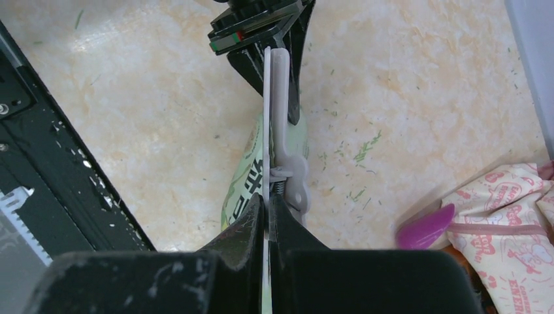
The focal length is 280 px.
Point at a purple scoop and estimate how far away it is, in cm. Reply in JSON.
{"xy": [422, 231], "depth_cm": 46.2}
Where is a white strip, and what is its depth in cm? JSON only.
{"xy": [12, 201], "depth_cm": 38.0}
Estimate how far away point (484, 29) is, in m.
0.48
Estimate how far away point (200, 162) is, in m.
0.42
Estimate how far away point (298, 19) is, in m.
0.25
